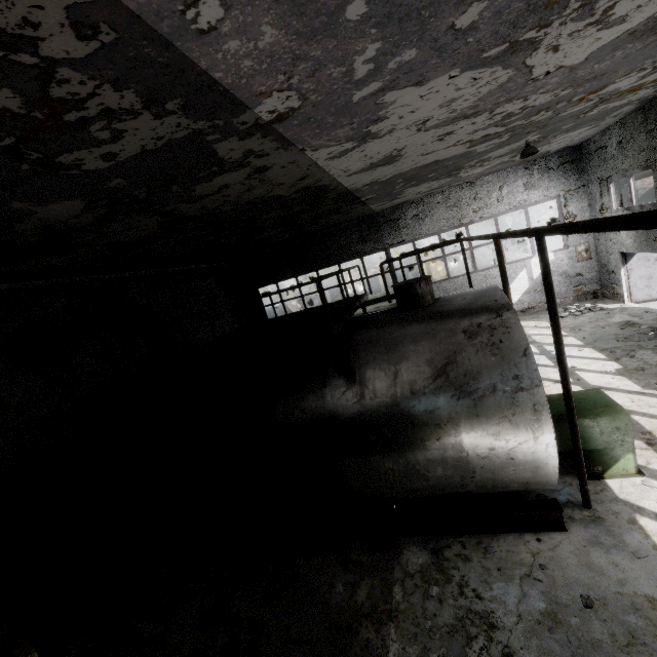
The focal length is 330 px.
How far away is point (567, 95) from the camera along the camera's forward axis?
7.10 metres

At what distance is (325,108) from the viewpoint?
4492mm

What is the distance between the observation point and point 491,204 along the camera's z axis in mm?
15594

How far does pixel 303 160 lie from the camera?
20.5 ft

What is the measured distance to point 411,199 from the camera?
15.9m

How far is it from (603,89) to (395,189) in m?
5.92

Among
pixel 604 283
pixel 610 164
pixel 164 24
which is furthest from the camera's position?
pixel 604 283

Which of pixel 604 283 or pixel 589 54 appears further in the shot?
pixel 604 283

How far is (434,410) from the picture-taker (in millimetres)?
4812

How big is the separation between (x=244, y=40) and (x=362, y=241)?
15.0 m

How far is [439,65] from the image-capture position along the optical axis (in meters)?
4.25

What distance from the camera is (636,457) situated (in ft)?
19.6

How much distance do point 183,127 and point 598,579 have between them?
7753 mm

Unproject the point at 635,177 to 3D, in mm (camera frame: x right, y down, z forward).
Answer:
(13761, -6777, 14703)

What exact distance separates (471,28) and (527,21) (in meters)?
0.79

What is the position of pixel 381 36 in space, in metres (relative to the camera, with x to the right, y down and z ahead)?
(0.54, -2.98, 3.36)

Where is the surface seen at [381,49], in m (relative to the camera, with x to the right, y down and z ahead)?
(0.58, -3.03, 3.57)

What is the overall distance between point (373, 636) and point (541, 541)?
9.35 feet

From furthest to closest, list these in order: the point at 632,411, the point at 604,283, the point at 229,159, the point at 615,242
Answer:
the point at 604,283
the point at 615,242
the point at 632,411
the point at 229,159

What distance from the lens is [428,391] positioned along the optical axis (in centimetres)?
487

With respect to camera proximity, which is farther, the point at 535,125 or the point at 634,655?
the point at 535,125

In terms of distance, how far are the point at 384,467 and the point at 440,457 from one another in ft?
2.91

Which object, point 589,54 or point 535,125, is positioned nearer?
point 589,54
